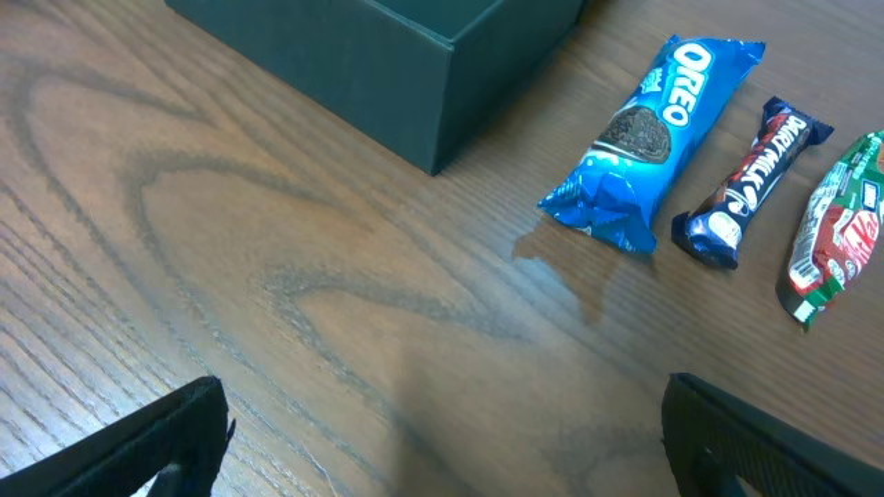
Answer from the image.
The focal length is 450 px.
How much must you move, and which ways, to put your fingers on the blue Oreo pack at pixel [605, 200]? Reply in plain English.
Getting the fingertips onto the blue Oreo pack requires moving 7.6 centimetres right, 0.5 centimetres up and 12.5 centimetres forward.
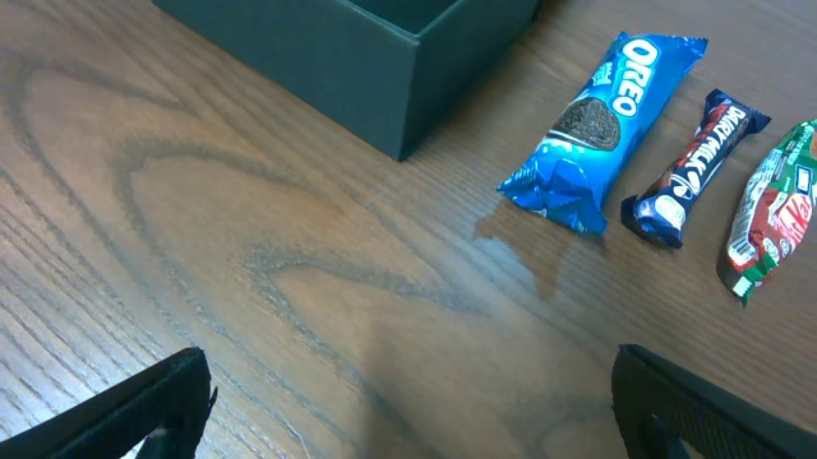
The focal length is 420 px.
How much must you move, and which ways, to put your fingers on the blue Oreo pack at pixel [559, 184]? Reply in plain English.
Getting the fingertips onto the blue Oreo pack requires moving 7.6 centimetres right, 0.6 centimetres up and 12.3 centimetres forward.
